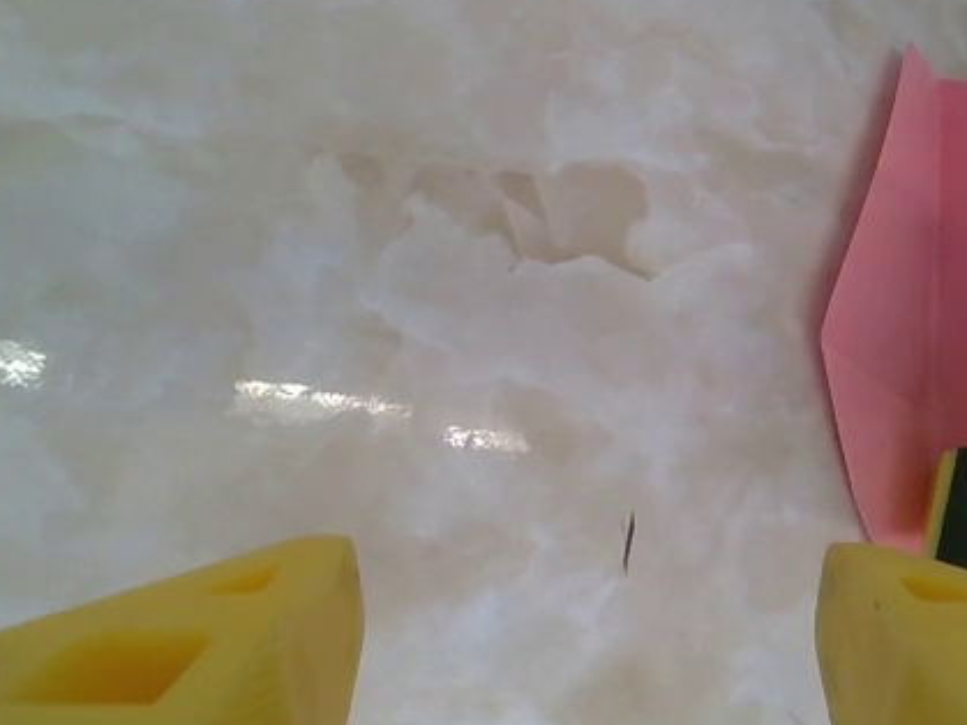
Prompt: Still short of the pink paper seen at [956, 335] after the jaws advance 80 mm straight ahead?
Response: Yes.

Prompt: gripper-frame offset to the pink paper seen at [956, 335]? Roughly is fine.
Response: It's 0.11 m to the right, 0.07 m down and 0.16 m forward in the gripper's frame.

